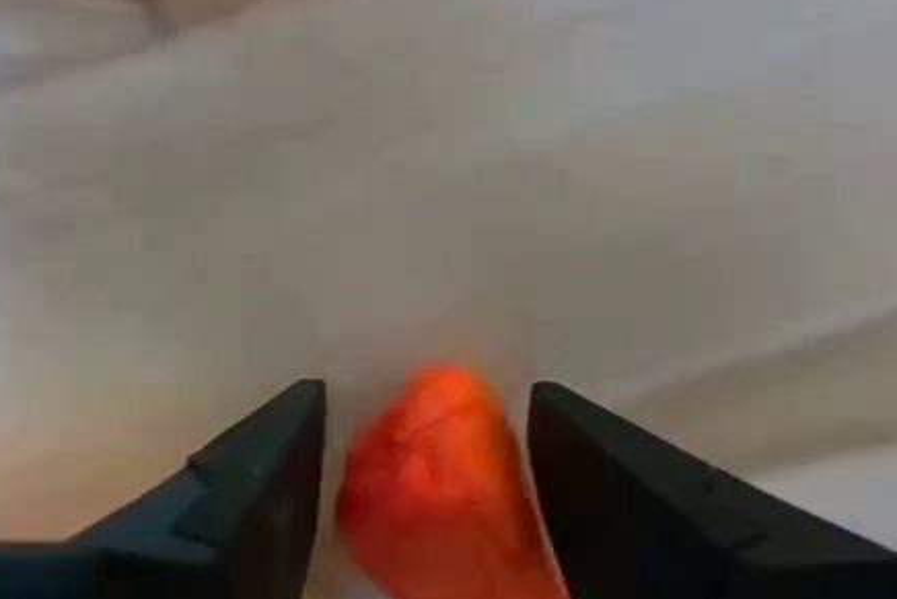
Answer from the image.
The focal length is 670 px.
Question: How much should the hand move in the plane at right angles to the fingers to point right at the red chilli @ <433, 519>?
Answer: The lateral and vertical move bringing the gripper in line with the red chilli @ <433, 519> is 0.002 m to the left and 0.008 m down.

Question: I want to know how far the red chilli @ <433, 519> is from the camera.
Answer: Relative to the camera, the red chilli @ <433, 519> sits at a depth of 0.097 m.

